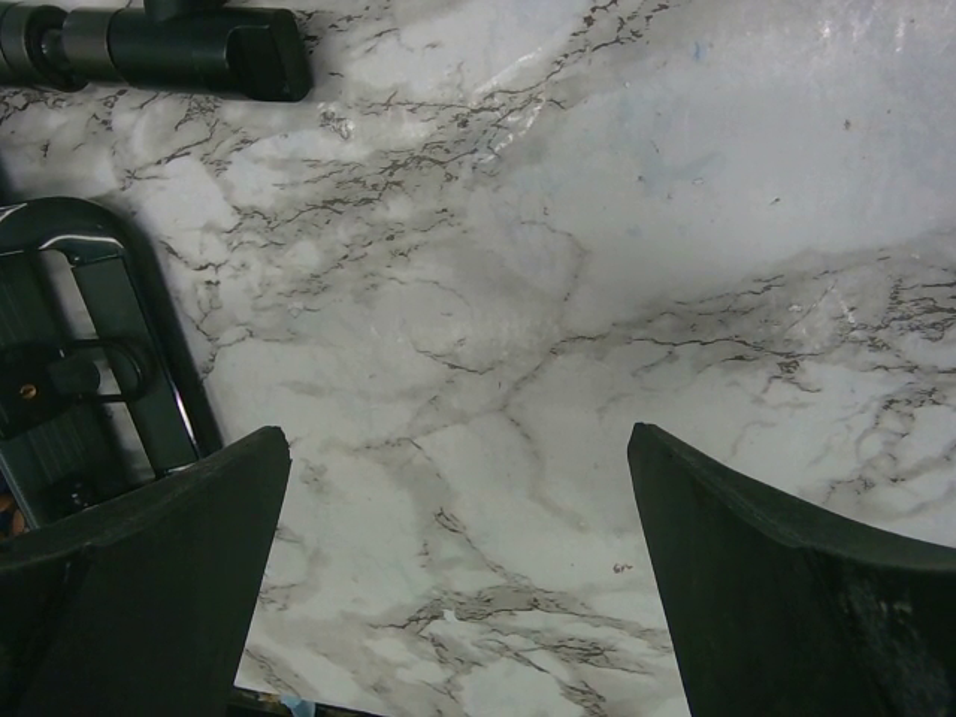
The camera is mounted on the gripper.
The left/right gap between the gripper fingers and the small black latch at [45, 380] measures 6.6 inches to the left.
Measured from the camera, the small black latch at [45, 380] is 9.1 inches away.
